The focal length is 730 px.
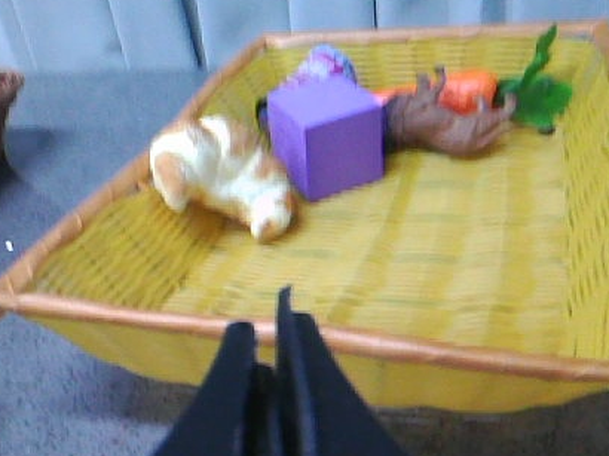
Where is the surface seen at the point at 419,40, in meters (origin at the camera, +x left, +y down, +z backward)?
(-0.093, -0.151, -0.588)

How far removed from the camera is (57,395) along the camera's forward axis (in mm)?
383

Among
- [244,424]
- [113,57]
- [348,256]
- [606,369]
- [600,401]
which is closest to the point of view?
[244,424]

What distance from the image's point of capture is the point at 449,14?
71.1 centimetres

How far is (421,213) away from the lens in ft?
1.576

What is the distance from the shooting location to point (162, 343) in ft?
1.033

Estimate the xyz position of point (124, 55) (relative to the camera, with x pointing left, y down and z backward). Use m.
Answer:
(0.200, -0.191, -0.791)

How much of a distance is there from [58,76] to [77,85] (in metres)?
0.047

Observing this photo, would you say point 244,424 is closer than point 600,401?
Yes

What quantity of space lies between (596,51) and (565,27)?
0.041 m

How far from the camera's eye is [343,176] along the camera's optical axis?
0.503 meters

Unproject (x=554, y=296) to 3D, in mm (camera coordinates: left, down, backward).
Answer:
(-128, 34, -390)

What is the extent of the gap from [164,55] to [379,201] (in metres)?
0.383

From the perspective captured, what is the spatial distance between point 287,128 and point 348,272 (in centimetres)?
11.8

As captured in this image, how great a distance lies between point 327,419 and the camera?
8.5cm

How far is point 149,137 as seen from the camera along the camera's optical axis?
642mm

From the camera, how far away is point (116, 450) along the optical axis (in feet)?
1.146

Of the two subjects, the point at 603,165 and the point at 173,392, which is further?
the point at 603,165

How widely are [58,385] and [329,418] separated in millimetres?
338

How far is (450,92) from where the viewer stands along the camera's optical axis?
54.7 cm

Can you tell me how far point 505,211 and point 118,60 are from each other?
1.635ft

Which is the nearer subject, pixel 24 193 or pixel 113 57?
pixel 24 193

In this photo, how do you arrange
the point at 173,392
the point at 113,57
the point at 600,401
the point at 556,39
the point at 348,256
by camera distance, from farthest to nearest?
the point at 113,57 → the point at 556,39 → the point at 348,256 → the point at 173,392 → the point at 600,401
